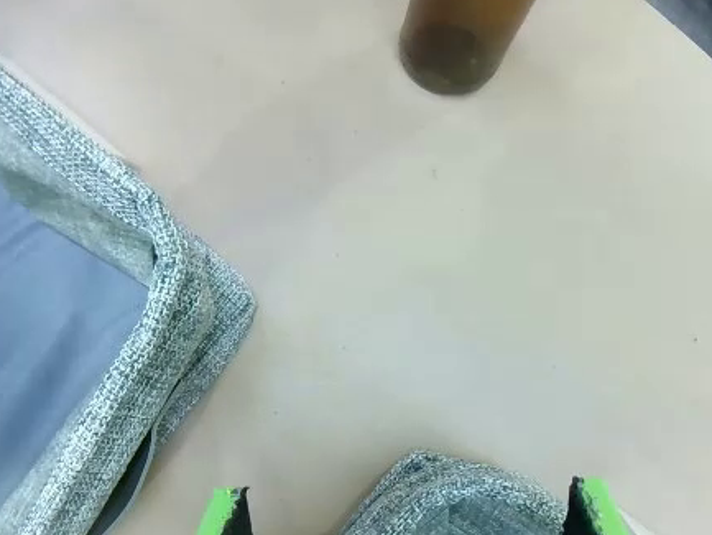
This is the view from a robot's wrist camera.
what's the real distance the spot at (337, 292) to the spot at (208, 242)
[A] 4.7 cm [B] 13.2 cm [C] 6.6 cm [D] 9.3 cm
[C]
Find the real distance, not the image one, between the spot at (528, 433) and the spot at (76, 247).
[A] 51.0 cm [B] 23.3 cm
[B]
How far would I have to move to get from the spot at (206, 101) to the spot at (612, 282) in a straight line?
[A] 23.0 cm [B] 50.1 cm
[A]
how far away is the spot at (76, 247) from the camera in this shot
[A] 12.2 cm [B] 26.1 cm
[B]
